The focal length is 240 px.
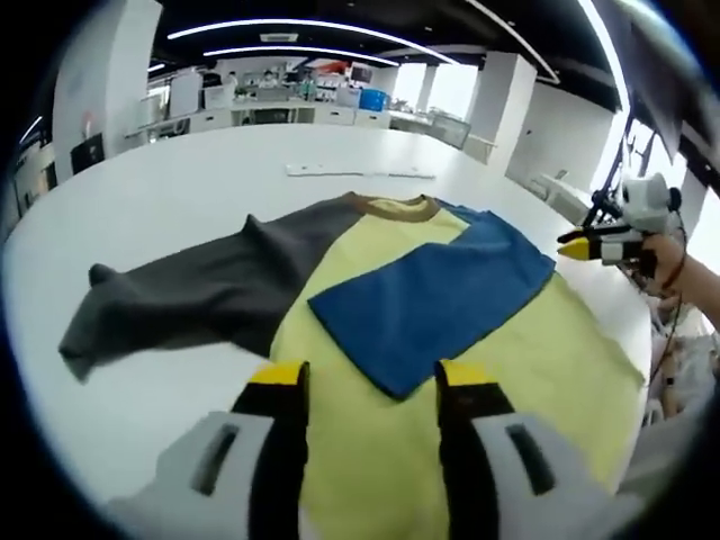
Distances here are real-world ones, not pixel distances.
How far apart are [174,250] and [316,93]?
6.135 m

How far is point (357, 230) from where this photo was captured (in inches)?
9.60

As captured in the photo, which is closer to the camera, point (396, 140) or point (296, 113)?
point (396, 140)

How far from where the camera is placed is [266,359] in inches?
4.94

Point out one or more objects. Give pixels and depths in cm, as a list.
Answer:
- grey sleeve (191, 293): 13.2 cm
- garment (450, 336): 15.9 cm

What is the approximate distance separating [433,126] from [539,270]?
108.03 inches

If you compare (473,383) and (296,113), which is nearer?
(473,383)

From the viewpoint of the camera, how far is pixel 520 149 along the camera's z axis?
12.755 ft

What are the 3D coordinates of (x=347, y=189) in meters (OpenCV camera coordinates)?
(-0.033, -0.109, 0.331)

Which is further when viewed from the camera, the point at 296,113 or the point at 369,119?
the point at 296,113

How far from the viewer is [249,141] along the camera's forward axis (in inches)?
19.96

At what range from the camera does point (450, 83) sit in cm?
437.4

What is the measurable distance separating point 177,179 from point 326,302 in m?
0.377

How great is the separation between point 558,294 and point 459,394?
25.8cm

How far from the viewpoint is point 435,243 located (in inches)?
9.30

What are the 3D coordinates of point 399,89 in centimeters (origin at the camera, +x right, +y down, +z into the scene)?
(90.1, -525.7, 567.3)

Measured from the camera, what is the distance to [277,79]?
413.5 centimetres

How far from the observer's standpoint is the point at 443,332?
0.528 feet
